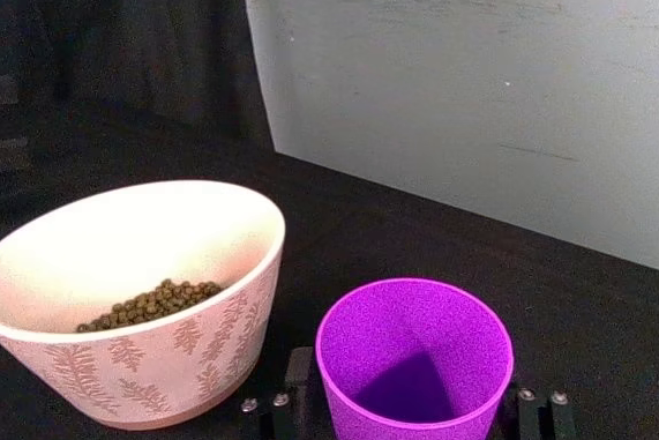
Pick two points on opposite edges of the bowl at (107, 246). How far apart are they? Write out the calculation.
Actual size ≈ 13.1 cm
Opposite edges: (141, 185), (141, 429)
Apparent size = 429 − 185 = 244 px
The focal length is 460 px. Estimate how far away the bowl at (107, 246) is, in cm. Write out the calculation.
Depth = focal length × actual size ÷ apparent size = 460 × 13.1 ÷ 244 = 24.7 cm
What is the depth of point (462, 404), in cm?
15.4
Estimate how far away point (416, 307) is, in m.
0.155
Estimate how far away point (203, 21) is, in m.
0.786
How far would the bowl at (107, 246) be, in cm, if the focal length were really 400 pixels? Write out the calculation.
Depth = focal length × actual size ÷ apparent size = 400 × 13.1 ÷ 244 = 21.5 cm
